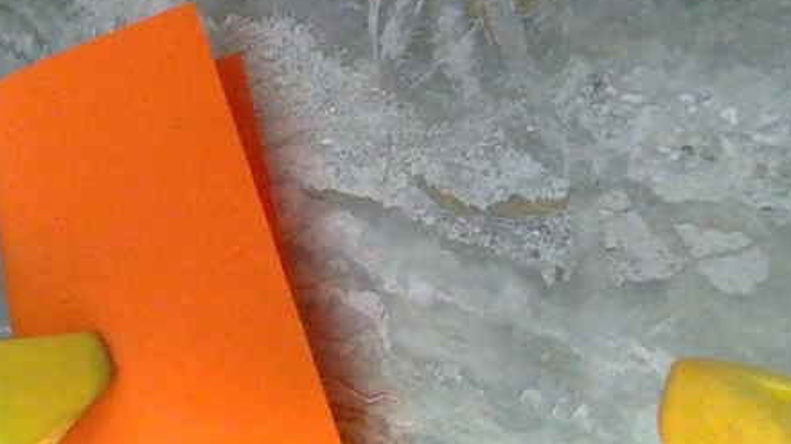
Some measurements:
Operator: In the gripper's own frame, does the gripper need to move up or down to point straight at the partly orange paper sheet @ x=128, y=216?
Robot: Down.
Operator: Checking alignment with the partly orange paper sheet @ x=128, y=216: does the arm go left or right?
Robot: Left.
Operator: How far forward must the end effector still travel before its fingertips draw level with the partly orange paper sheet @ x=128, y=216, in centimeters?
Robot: 10.3 cm.
